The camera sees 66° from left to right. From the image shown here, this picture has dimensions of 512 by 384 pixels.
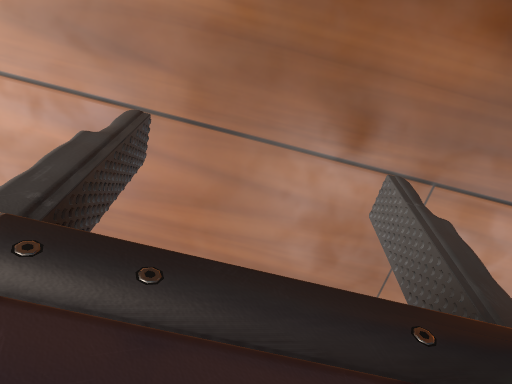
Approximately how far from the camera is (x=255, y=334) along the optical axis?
6.2 centimetres

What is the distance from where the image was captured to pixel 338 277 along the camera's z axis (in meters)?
0.257

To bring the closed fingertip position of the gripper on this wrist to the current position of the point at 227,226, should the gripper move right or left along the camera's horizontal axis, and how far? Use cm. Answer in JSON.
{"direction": "left", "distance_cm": 2.2}

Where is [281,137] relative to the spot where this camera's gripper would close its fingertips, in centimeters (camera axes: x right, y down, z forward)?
(1.0, -1.9, 3.1)

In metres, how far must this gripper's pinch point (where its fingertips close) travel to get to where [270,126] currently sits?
0.038

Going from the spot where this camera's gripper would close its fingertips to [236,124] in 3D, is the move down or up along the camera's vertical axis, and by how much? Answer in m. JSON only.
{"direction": "up", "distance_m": 0.025}

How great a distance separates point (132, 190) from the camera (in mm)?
235

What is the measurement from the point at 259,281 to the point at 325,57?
0.502 feet

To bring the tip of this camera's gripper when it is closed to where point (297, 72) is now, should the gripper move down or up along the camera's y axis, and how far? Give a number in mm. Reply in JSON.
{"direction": "up", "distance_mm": 50}

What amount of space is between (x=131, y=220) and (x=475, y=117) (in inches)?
8.03

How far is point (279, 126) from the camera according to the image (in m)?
0.214

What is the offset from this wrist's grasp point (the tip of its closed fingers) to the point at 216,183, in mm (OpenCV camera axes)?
(-28, 6, 45)

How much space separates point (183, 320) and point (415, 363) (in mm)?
39

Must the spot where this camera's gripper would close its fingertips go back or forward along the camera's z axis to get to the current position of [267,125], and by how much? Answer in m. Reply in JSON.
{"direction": "forward", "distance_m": 0.029}

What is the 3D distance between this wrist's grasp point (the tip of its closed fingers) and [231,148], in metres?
0.042

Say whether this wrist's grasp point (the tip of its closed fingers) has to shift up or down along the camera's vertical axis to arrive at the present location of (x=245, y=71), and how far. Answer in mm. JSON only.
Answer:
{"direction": "up", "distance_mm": 50}

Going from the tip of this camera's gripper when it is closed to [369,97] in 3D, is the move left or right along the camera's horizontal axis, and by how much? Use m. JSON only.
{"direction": "right", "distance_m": 0.055}

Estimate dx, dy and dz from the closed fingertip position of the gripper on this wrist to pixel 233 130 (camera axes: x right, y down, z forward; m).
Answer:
(-0.017, -0.022, 0.030)

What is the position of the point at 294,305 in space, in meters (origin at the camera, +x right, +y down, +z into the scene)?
(0.007, 0.020, 0.070)

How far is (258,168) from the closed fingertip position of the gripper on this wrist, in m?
0.040
